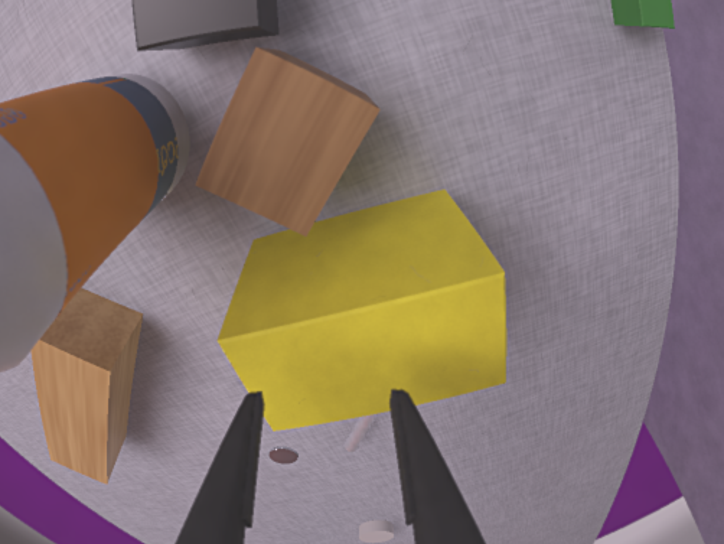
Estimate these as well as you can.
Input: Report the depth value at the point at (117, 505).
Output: About 32.9 centimetres from the camera.
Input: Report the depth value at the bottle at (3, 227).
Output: About 5.2 centimetres from the camera.
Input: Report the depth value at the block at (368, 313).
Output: About 11.5 centimetres from the camera.
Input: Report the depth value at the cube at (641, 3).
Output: About 11.1 centimetres from the camera.
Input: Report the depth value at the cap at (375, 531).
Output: About 33.0 centimetres from the camera.
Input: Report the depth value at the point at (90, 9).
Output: About 11.6 centimetres from the camera.
